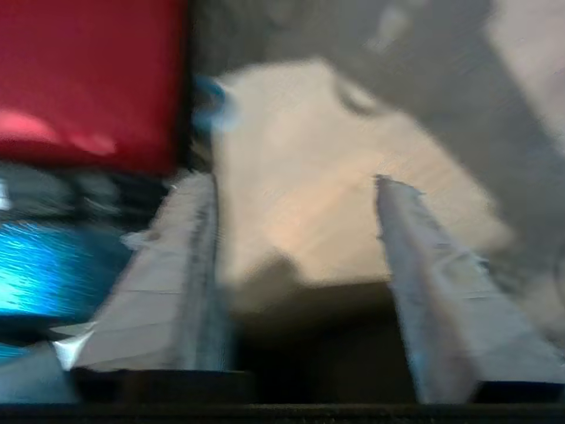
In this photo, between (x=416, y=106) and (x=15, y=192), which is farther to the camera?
(x=416, y=106)

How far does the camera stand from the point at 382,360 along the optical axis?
0.468 metres

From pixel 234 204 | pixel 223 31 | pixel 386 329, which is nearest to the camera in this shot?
pixel 223 31

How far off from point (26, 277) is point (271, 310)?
1.161ft

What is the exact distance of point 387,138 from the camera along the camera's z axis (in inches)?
15.51

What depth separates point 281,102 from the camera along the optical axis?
1.085 feet

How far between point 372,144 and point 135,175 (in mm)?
291

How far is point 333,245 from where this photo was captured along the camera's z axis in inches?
18.21

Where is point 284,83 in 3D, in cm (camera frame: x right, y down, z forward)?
(0.1, -10.9, 32.1)

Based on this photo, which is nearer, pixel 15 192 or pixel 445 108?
pixel 15 192

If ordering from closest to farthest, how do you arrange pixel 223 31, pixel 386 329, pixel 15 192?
pixel 15 192 → pixel 223 31 → pixel 386 329

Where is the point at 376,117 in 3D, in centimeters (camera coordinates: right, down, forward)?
(9.1, -9.2, 37.3)

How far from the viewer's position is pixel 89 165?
14.2cm

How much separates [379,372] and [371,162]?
0.251 meters

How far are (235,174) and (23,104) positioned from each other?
0.751ft

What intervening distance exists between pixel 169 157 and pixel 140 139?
0.014 meters

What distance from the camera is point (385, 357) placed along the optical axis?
1.543 ft

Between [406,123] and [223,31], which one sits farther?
[406,123]

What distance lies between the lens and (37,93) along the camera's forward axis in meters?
0.137

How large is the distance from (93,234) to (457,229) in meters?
0.482

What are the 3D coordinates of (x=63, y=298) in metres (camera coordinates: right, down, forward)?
(-0.104, 0.041, 0.174)

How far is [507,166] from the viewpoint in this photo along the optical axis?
48.1 centimetres

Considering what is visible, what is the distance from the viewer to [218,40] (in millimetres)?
281
